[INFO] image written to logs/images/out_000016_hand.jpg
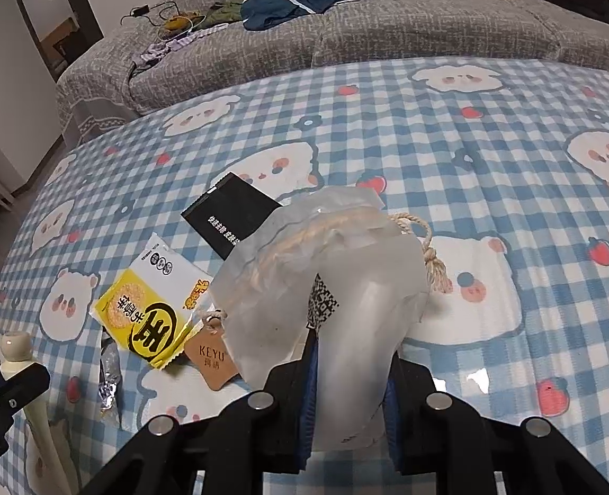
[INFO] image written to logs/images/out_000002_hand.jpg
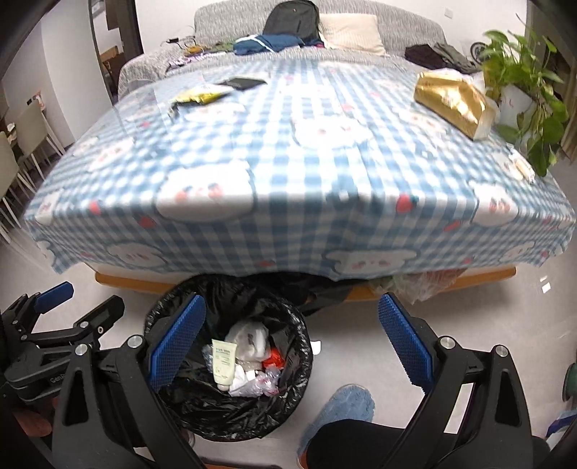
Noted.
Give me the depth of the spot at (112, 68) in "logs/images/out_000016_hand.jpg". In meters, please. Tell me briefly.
The spot at (112, 68) in "logs/images/out_000016_hand.jpg" sits about 0.796 metres away.
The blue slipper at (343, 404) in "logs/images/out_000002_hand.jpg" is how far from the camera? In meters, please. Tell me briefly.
Maybe 0.403 metres.
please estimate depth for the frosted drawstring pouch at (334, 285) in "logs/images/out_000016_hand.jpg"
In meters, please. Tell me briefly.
Maybe 0.122 metres.
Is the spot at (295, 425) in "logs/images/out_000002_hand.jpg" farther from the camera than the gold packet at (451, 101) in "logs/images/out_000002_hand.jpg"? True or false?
true
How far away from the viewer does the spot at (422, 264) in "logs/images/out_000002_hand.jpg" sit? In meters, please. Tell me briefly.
Depth: 0.284 metres.
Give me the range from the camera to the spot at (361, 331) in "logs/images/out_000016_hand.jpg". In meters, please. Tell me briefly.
Somewhere near 0.109 metres.
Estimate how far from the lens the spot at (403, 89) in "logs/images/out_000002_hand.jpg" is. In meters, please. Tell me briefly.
The depth is 0.391 metres.
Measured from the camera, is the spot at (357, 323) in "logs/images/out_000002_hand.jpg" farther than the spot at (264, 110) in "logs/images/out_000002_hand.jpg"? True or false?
true
